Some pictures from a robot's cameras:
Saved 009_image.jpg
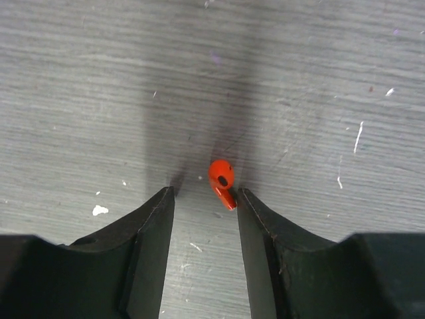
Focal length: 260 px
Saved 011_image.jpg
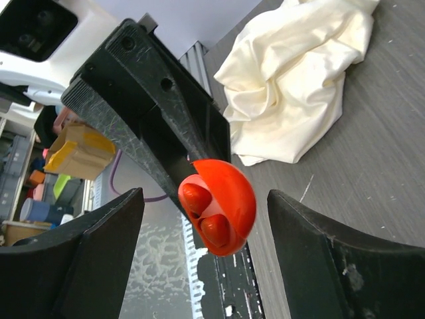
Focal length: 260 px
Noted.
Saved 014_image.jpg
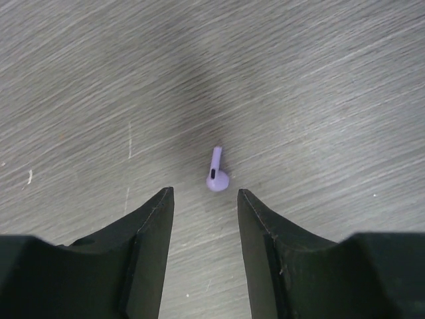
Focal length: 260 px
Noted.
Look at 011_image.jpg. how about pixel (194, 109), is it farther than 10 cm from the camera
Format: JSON {"answer": true}
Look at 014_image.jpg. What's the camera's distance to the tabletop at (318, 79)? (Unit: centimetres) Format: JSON {"answer_cm": 17.5}
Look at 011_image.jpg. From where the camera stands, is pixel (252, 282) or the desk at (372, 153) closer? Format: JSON {"answer": "desk at (372, 153)"}
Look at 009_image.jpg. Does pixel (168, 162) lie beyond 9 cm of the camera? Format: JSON {"answer": true}
